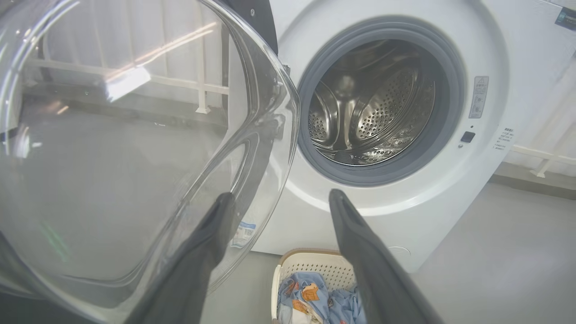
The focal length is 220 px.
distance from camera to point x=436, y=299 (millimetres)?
Approximately 606 millimetres.
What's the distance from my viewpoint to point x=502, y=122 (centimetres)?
I'd say 40.6 centimetres.
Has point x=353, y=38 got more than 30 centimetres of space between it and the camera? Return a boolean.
true
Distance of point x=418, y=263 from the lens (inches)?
Around 25.1 inches.
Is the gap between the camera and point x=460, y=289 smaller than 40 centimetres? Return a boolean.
false
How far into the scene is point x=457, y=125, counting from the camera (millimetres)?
About 436 millimetres from the camera.
